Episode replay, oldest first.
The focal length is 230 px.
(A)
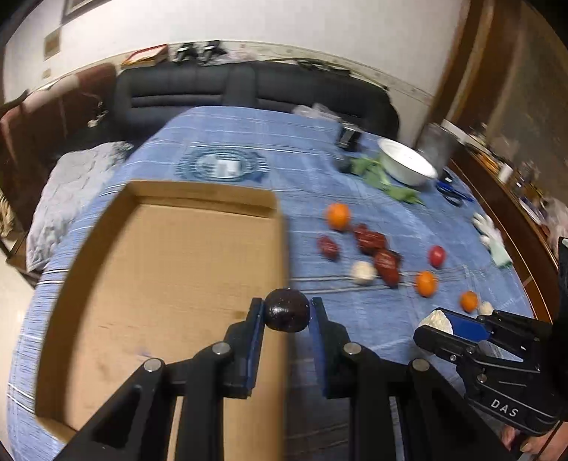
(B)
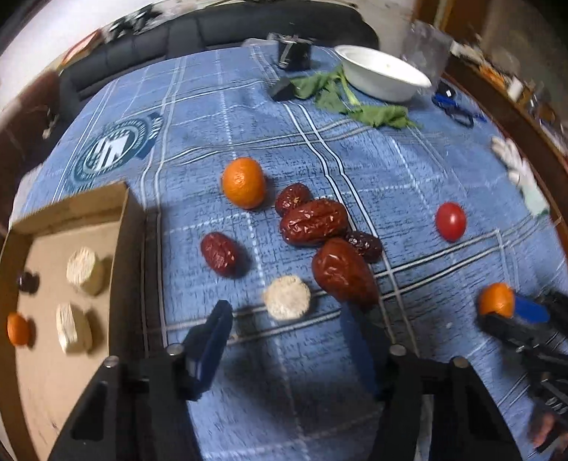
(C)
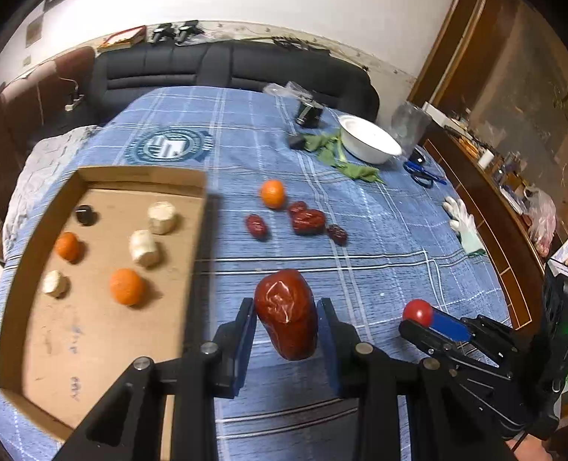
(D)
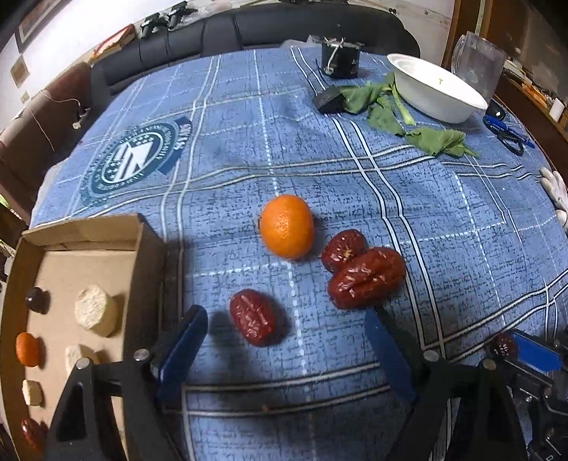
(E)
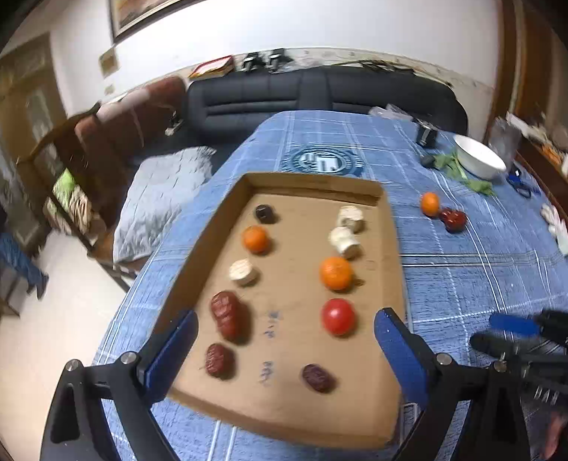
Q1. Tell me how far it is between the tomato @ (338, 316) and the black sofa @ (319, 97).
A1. Close to 126.3 centimeters.

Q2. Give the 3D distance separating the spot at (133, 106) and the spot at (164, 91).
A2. I'd say 31.1 centimeters.

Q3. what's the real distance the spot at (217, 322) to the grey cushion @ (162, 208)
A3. Straight line: 56.5 centimeters.

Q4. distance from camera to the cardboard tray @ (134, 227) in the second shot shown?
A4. 13.2 centimeters.

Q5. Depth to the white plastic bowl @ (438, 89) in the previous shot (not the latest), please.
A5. That's 16.7 centimeters.

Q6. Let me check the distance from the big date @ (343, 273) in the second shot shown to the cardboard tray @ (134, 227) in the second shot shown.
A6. Roughly 13.6 centimeters in a straight line.

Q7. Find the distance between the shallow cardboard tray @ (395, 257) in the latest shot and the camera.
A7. It's 20.5 centimeters away.

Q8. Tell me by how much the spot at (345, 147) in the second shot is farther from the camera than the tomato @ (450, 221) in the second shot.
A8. 5.7 centimeters.

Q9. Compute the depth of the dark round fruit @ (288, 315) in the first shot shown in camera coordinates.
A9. Looks like 10.6 centimeters.

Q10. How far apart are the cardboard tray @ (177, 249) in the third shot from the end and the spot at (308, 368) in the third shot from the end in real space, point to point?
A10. 17.0 centimeters or so.

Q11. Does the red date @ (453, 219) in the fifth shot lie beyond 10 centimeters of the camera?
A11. yes

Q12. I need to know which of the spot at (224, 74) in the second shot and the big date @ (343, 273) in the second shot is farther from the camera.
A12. I think the spot at (224, 74) in the second shot.

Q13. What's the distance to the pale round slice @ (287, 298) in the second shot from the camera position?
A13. About 11.8 centimeters from the camera.

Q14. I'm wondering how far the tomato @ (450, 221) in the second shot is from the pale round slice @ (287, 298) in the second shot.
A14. It comes to 13.7 centimeters.

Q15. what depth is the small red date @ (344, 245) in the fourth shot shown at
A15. Close to 11.9 centimeters.

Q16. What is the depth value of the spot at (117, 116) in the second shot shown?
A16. I'd estimate 24.6 centimeters.

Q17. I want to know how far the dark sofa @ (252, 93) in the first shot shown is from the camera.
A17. Looks like 106.9 centimeters.

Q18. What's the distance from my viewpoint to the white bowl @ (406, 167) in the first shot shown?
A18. I'd estimate 39.3 centimeters.

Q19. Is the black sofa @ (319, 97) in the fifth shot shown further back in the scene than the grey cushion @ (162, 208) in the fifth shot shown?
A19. yes

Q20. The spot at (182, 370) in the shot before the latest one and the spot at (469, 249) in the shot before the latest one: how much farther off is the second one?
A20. Estimated 5.8 centimeters.

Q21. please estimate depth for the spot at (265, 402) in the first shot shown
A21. I'd say 14.0 centimeters.

